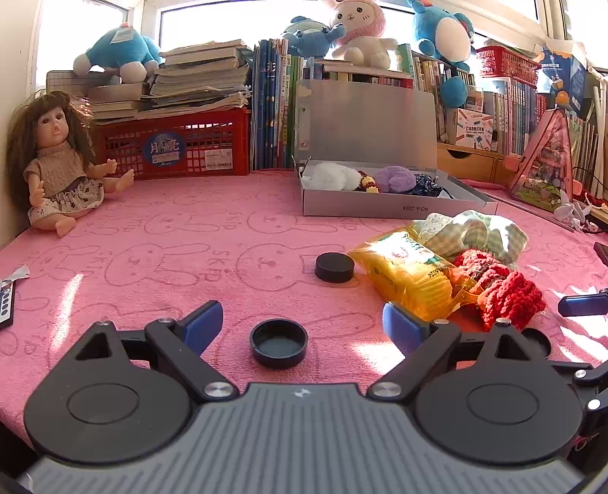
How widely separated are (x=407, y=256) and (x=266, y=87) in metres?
0.497

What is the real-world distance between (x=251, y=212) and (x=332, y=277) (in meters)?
0.179

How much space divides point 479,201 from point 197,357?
1.551 feet

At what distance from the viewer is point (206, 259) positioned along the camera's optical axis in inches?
10.14

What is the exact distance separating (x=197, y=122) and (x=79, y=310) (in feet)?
1.527

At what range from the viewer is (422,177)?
1.585 ft

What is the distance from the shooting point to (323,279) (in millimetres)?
233

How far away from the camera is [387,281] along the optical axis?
0.627 feet

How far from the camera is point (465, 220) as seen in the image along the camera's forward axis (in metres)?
0.211

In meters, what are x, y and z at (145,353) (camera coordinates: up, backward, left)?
(-0.040, -0.083, 0.056)

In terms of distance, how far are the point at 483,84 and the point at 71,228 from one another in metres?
1.018

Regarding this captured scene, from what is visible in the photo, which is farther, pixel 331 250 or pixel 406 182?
pixel 406 182

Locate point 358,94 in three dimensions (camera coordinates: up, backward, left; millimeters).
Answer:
(312, -554, -118)

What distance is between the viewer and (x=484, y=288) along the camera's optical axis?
167 millimetres

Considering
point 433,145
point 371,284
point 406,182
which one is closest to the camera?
point 371,284

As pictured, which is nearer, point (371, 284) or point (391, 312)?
point (391, 312)

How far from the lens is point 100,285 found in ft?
0.672

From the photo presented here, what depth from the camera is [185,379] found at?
62 mm

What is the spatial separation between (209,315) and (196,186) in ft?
1.417

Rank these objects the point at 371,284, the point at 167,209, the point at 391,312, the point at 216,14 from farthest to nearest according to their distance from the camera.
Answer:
the point at 216,14 → the point at 167,209 → the point at 371,284 → the point at 391,312

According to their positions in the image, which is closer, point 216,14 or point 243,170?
point 243,170

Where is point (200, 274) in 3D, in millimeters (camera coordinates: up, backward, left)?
(-31, -234, 90)

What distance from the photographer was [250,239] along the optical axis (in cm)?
29.9
